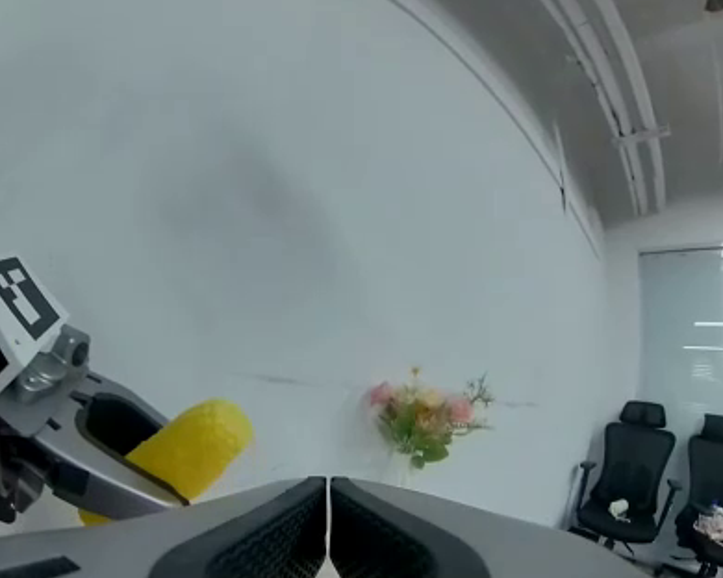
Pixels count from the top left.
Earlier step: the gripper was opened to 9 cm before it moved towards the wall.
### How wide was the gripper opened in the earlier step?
9 cm

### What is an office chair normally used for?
It is normally used for sitting on, often while working at a desk.

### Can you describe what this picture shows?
A gripper's dark jaws are in the foreground of a room with a plain wall, a bunch of artificial-looking or real flowers, office chairs and a yellow object at the left.

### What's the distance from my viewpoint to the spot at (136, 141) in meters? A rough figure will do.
0.29

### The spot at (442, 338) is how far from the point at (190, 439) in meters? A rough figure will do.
0.54

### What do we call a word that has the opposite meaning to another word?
A word with the opposite meaning is called an antonym.

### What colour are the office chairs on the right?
The office chairs are black.

